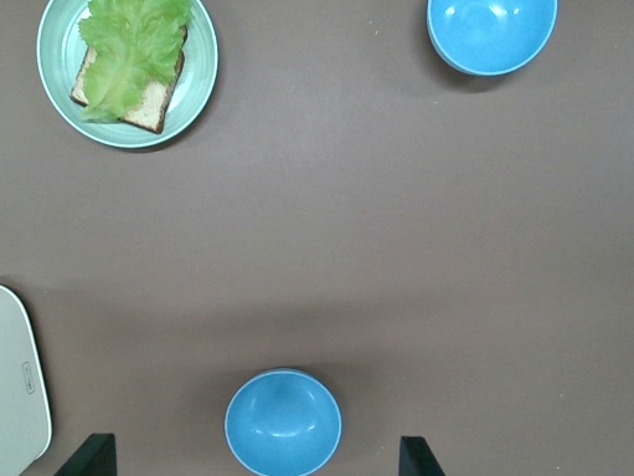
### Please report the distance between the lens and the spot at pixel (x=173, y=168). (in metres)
0.563

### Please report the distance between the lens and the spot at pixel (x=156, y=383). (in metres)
0.582

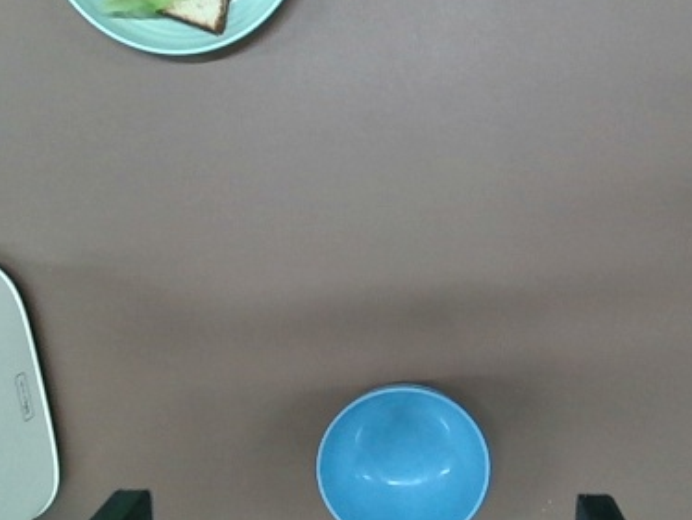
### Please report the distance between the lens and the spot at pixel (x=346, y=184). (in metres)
0.578

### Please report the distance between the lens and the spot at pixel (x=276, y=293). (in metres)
0.599

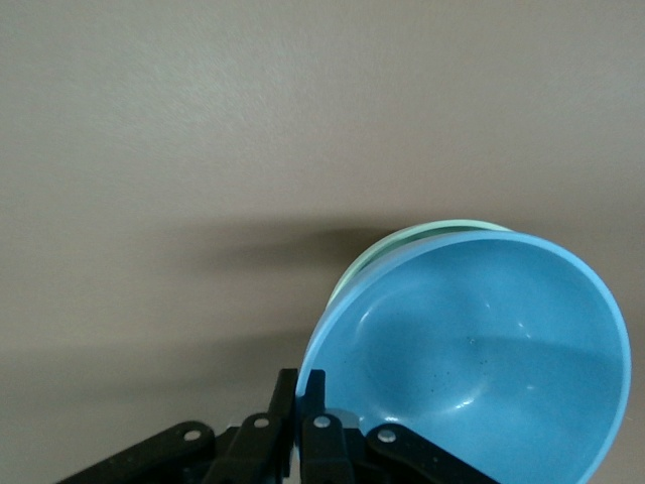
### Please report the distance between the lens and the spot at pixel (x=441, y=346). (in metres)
0.196

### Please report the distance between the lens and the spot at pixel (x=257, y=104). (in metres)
0.213

